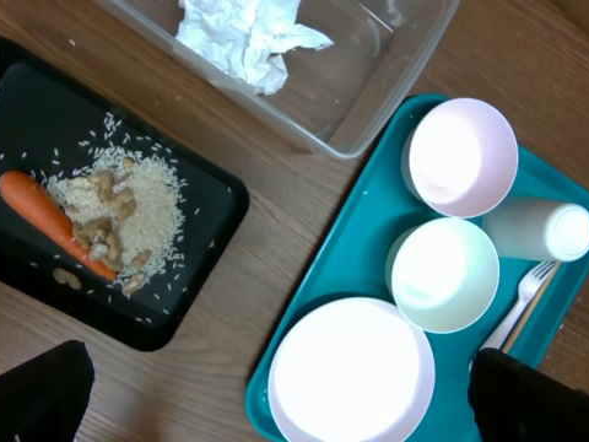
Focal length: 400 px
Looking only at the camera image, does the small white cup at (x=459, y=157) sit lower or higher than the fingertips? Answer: higher
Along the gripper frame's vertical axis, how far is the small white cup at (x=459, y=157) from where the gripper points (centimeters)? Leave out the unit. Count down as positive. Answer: +5.6
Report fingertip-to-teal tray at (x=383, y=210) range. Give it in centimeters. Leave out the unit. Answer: 36.6
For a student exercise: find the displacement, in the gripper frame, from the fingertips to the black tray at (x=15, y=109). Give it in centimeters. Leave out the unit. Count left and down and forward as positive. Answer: [+25.1, -0.4, +30.8]
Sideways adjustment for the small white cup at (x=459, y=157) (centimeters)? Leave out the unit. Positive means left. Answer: -19.4
